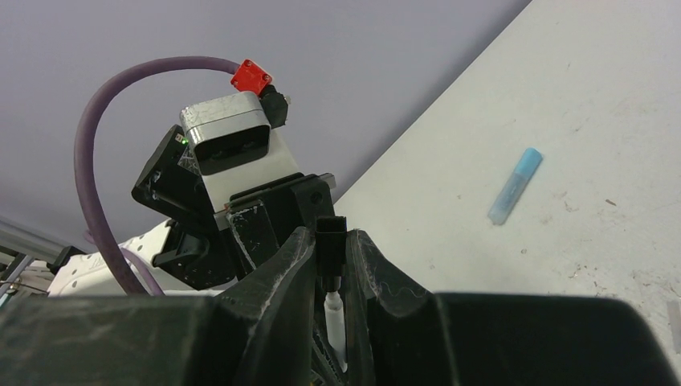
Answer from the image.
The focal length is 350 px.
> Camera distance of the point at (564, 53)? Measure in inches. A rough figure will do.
The depth is 22 in.
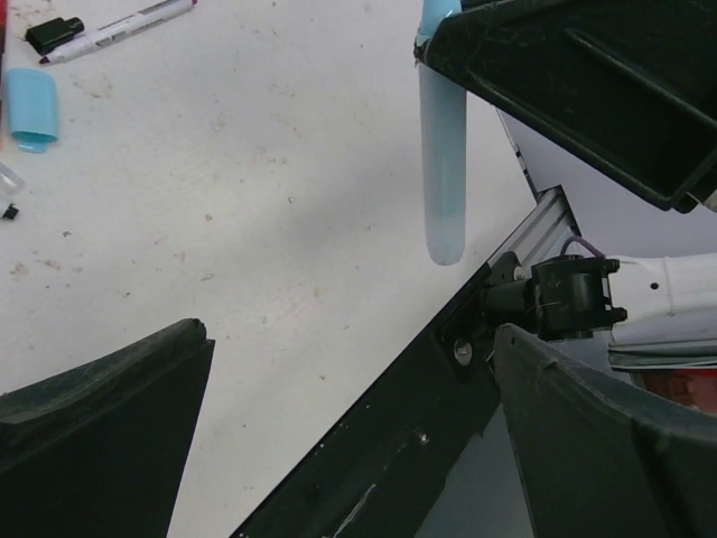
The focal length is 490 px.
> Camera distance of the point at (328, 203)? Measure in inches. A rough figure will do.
The depth is 17 in.
